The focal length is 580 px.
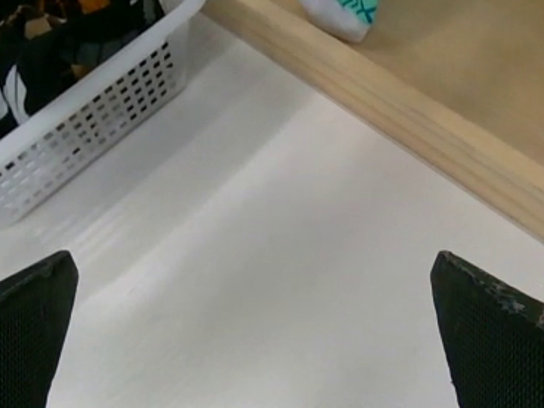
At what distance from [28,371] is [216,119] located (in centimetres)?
36.5

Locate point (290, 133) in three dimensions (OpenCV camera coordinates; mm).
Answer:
(14, -55, 453)

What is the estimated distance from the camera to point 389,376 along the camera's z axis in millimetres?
357

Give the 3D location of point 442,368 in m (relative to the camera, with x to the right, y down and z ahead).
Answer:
(0.104, 0.100, 0.355)

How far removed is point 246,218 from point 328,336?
10.4 cm

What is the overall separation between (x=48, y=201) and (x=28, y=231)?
0.027 metres

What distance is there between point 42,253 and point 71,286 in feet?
1.010

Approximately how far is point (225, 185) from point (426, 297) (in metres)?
0.165

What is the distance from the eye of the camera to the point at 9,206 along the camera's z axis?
414 millimetres

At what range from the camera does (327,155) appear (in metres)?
0.439

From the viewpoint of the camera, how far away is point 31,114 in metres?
0.366

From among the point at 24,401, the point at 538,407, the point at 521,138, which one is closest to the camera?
the point at 538,407

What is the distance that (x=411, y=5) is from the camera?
0.495 meters

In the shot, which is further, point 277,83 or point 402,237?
point 277,83

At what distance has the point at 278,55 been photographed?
47.8 centimetres

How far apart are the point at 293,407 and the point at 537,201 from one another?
7.73 inches

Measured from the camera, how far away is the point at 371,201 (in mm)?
416

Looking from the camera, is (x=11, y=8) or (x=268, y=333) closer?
(x=268, y=333)

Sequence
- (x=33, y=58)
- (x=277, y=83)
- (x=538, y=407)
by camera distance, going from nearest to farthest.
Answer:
(x=538, y=407), (x=33, y=58), (x=277, y=83)

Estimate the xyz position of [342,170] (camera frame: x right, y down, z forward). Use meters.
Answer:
(0.052, -0.025, 0.431)

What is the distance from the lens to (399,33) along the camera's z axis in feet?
1.583

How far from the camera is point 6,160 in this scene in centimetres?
34.9

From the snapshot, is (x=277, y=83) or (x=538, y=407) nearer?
(x=538, y=407)
